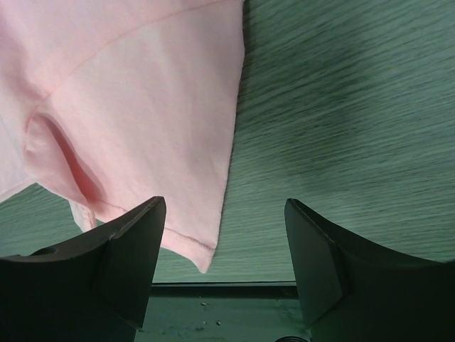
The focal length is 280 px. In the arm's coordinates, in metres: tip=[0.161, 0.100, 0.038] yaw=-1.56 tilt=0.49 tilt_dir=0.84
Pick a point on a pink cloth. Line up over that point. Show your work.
Pink cloth: pixel (119, 89)
Going straight down, the gripper lands at: (240, 178)
Offset right in the image ~ -0.076 m
Offset up in the image ~ 0.048 m
Image right, in the arm's axes = (cos(yaw), sin(yaw)) = (cos(-1.56), sin(-1.56)) = (0.011, -1.000)
Image up, in the arm's axes = (-sin(yaw), cos(yaw)) = (1.000, 0.011)
Move = offset right * image right + offset up * image up = -0.076 * (0.011, -1.000) + 0.048 * (1.000, 0.011) = (0.047, 0.077) m
New position = tip + move = (0.161, 0.100) + (0.047, 0.077) = (0.208, 0.177) m
Distance to move = sqrt(0.047**2 + 0.077**2) = 0.090 m
Already lined up (within 0.02 m)? 0.090 >= 0.02, so no
